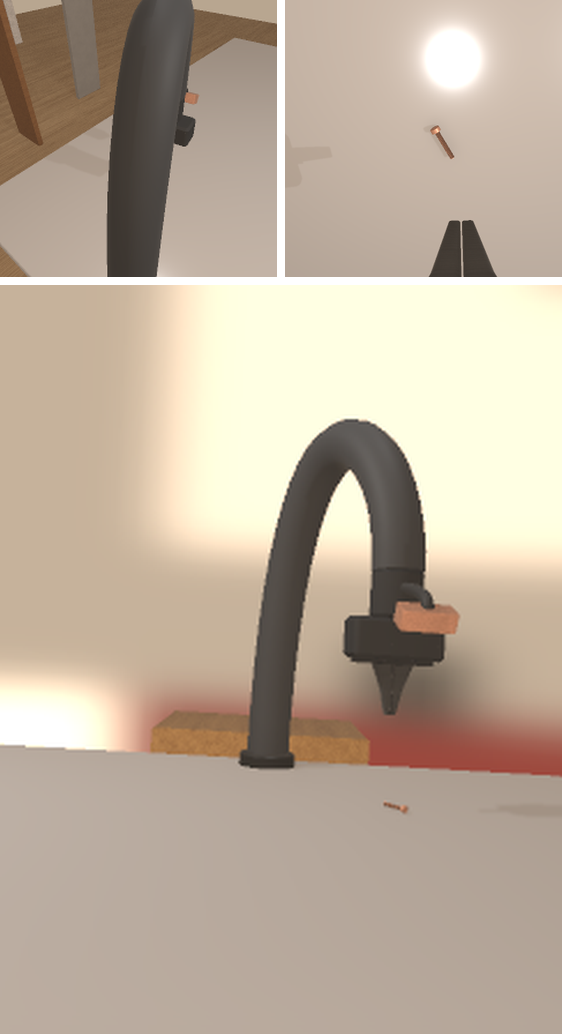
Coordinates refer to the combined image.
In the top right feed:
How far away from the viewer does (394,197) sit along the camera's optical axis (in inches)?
10.76

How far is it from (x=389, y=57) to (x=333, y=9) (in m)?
0.06

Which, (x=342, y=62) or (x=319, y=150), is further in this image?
(x=319, y=150)

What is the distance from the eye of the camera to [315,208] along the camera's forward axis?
0.29m

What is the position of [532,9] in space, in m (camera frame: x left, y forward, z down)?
(-0.088, 0.185, -0.104)

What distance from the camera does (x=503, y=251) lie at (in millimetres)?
287

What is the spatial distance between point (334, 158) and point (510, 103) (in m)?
0.18

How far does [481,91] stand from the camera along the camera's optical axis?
21.6cm

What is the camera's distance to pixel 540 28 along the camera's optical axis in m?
0.19

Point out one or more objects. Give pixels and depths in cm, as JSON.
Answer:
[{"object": "bolt", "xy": [442, 141], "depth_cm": 23.3}]

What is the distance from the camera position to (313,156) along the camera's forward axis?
0.868 ft

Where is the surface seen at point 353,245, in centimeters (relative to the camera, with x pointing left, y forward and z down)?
(8.3, 30.8, 13.0)

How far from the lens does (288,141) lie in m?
0.26

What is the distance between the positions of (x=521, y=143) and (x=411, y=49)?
136mm

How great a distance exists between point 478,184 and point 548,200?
0.267 ft

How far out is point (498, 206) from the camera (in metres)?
0.26
